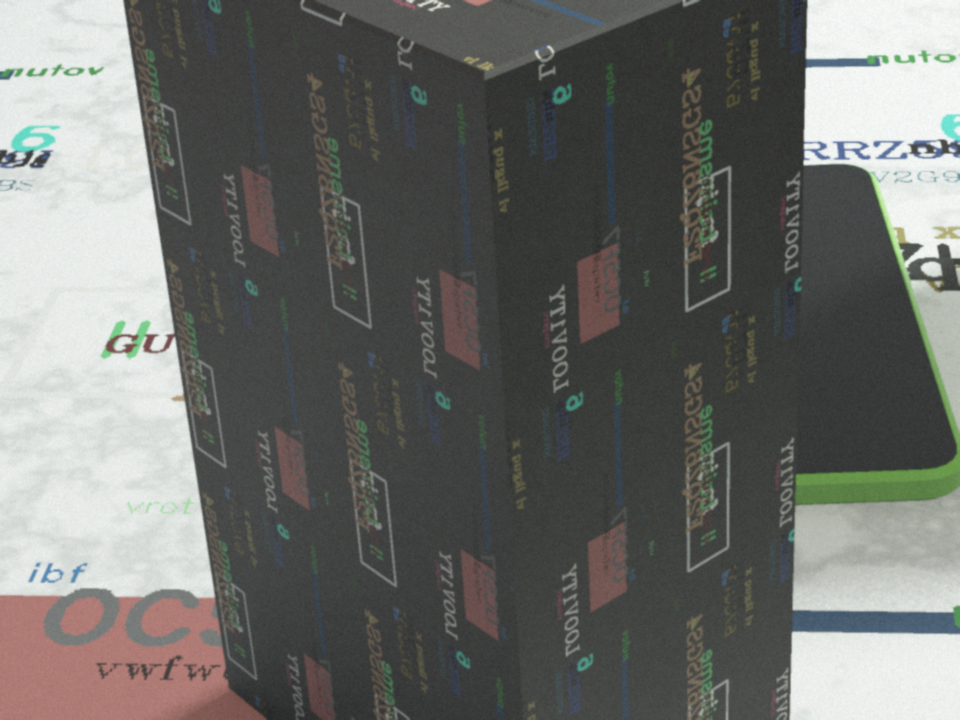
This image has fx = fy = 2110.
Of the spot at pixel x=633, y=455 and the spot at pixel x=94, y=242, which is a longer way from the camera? The spot at pixel x=94, y=242.
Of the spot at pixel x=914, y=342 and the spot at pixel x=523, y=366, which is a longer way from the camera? The spot at pixel x=914, y=342.
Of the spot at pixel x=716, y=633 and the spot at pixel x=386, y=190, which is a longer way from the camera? The spot at pixel x=716, y=633.
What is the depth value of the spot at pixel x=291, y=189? 33.0 centimetres.
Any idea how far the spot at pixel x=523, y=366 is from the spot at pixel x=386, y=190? 3.3 centimetres.
